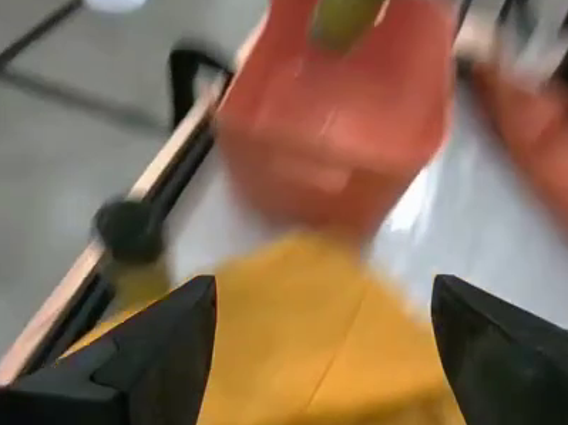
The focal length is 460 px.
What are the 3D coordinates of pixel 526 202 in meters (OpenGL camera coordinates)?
(0.249, 0.010, -0.472)

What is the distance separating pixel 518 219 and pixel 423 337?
0.713 feet

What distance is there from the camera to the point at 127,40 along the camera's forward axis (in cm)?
195.4

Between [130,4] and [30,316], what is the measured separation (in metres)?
1.543

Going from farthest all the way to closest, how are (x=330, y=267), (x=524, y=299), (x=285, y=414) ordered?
(x=524, y=299), (x=330, y=267), (x=285, y=414)

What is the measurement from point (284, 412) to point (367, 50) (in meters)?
0.416

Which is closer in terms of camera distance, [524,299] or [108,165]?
[524,299]

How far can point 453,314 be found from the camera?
0.093 m

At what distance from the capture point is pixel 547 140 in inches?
19.38

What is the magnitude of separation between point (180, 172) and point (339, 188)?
0.161 m

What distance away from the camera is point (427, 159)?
327mm

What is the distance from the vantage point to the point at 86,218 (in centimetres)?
138.8

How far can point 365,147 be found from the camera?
492 millimetres

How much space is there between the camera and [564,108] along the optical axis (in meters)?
0.514

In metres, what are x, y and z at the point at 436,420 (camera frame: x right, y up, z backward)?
(0.098, -0.134, -0.294)

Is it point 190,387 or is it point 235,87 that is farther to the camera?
point 235,87

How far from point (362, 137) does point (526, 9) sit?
380mm

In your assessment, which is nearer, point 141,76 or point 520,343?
point 520,343

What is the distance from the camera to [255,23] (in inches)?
83.78

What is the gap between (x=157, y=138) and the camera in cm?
162.0

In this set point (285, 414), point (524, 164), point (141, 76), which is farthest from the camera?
point (141, 76)

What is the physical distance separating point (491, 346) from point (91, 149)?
64.65 inches

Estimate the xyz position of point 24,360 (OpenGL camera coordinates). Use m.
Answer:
(-0.174, -0.100, -0.308)
